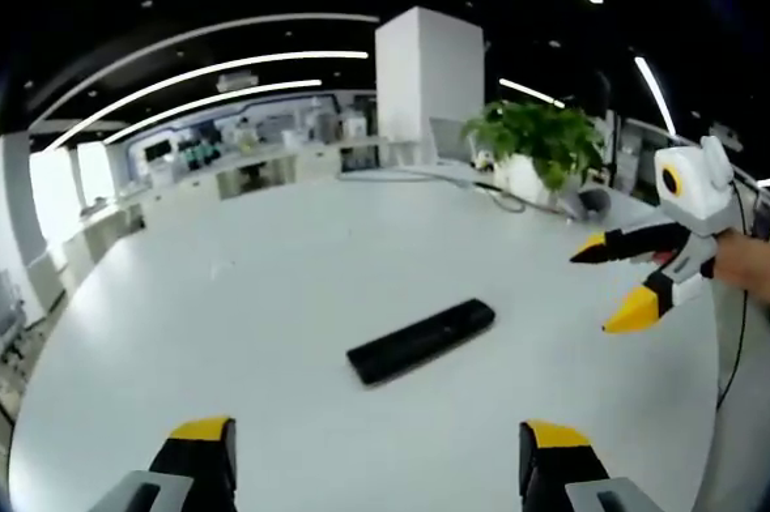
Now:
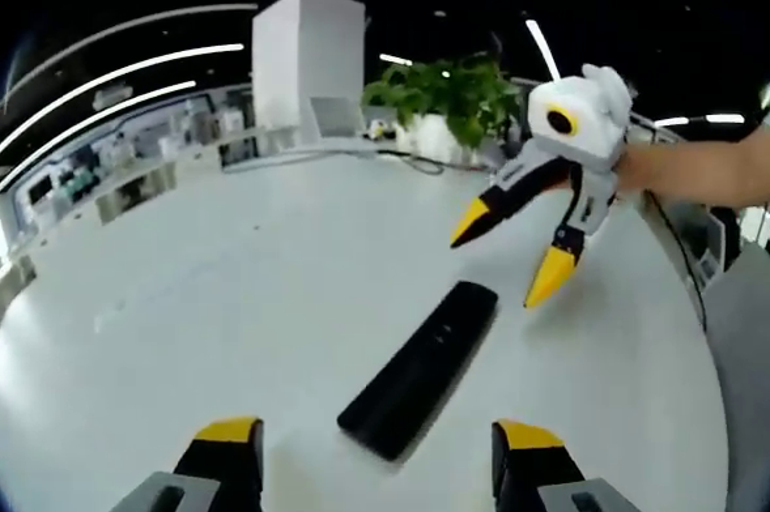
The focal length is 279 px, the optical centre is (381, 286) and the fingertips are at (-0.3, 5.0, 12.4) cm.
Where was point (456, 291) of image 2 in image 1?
[466, 304]
